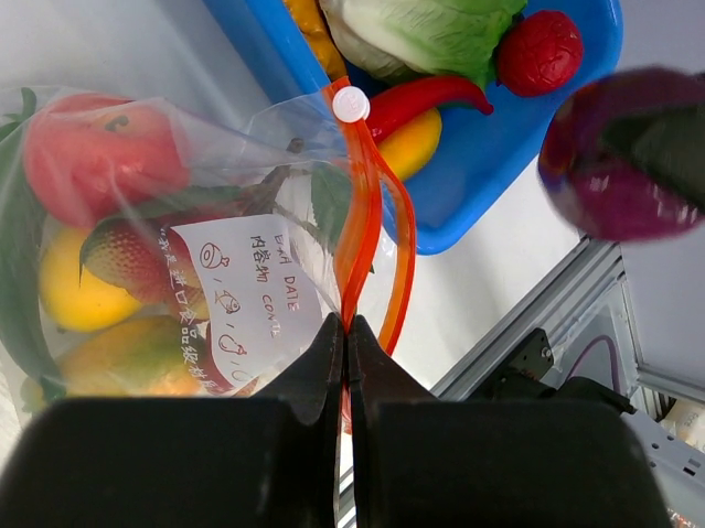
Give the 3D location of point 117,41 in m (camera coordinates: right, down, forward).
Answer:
(-0.158, -0.149, 0.287)

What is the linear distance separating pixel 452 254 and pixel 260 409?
46.3 cm

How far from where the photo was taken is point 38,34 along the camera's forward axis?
0.873ft

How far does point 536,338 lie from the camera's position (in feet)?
1.866

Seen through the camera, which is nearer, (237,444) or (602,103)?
(237,444)

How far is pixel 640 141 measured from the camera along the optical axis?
158 millimetres

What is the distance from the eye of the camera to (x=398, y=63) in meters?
0.344

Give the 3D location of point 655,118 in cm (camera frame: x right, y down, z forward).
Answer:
(10.9, -5.2, 15.3)

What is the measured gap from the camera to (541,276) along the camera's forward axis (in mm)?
578

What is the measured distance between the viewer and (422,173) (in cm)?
37.1

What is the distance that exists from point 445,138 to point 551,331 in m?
0.357

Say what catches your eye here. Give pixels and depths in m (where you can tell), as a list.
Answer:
- small round white slider (351,103): 0.184 m
- white printed label (249,288): 0.164 m
- zip-top bag (237,137)

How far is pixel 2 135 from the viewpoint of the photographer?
0.258 m

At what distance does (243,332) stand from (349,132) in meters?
0.092

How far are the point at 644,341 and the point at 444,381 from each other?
46.0 cm

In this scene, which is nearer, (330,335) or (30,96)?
(330,335)

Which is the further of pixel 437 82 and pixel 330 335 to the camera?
pixel 437 82

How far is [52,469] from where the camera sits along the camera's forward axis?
0.099 ft
